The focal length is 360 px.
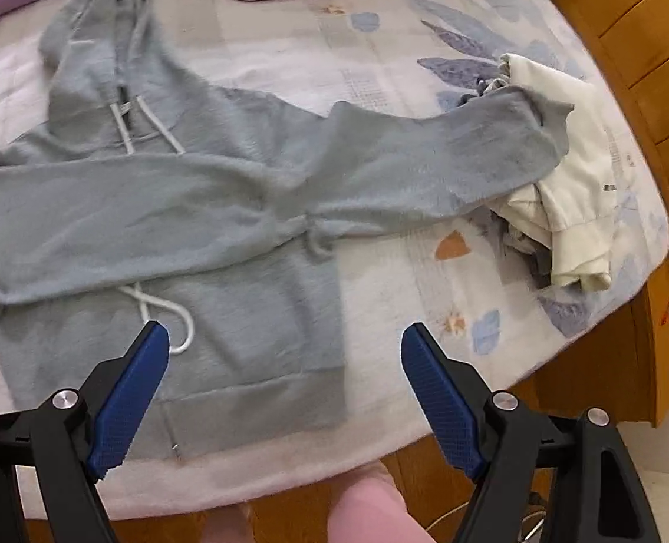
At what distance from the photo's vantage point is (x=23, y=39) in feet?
1.177

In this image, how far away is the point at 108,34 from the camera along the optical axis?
39.9 centimetres

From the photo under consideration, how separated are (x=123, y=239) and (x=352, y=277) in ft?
0.943

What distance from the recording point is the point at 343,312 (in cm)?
44.8

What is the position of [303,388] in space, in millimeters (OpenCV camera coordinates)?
(-33, 138, 405)

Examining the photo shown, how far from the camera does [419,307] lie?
0.477m

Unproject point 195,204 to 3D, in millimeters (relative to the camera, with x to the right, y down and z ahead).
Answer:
(-166, -80, 407)

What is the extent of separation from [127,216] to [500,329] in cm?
54.5

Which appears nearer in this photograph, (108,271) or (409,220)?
(108,271)

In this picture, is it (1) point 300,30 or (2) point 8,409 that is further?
(1) point 300,30

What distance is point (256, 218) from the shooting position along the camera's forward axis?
423 mm

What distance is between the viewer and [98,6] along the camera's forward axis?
1.275 feet

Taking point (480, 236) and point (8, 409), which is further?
point (480, 236)

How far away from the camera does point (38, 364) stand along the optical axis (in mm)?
320

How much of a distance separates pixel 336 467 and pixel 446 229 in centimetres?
35.5

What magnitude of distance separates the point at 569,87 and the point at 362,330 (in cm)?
47.3

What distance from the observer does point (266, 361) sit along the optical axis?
0.397m

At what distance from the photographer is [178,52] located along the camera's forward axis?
17.44 inches

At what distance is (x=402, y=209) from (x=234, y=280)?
235mm

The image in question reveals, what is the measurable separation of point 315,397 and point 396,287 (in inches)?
6.90

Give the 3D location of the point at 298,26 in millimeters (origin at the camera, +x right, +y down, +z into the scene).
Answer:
(-49, -409, 504)
